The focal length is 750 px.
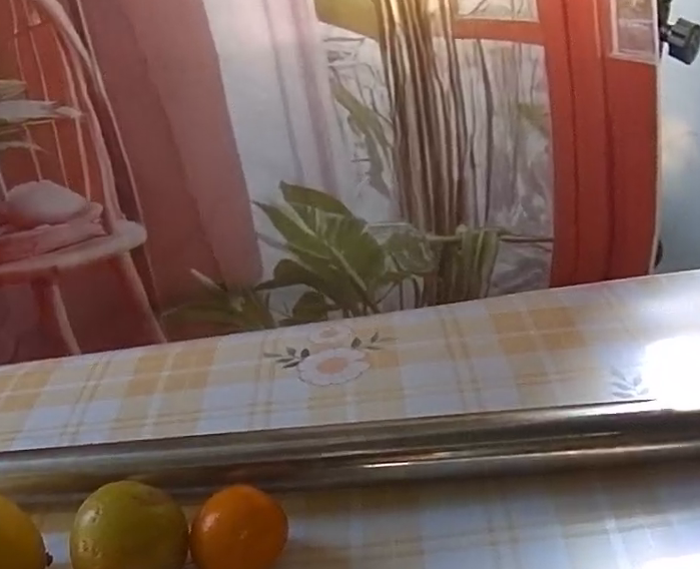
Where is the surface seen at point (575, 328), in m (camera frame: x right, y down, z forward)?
(0.131, 0.021, 0.425)

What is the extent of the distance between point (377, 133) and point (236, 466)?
0.43 meters

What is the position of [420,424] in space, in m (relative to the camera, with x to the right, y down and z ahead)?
(0.030, 0.058, 0.313)

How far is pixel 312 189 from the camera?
71.3cm

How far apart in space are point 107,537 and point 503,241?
52.7cm

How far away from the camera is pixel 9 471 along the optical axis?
1.043 feet

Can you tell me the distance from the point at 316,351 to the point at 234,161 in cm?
32.7

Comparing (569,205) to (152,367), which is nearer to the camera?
(152,367)

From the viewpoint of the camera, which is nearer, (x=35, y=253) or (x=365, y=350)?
(x=365, y=350)

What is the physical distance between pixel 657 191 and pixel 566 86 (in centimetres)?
13.2

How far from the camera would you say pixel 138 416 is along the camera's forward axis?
0.39 meters

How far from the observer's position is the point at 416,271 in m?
0.73

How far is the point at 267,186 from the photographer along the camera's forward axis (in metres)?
0.71

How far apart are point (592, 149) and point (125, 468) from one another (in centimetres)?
51.8

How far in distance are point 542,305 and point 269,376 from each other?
0.17 meters

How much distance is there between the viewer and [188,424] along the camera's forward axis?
37.8cm

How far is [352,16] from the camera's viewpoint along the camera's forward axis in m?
0.63

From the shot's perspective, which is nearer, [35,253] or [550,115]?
[550,115]

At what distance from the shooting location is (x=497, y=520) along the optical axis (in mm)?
295

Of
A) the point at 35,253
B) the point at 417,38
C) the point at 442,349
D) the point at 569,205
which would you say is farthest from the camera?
the point at 35,253

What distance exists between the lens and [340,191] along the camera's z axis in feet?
2.33

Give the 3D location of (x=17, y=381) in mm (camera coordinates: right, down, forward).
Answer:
(-211, 57, 445)

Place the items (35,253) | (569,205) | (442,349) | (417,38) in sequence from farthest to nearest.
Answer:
(35,253)
(569,205)
(417,38)
(442,349)
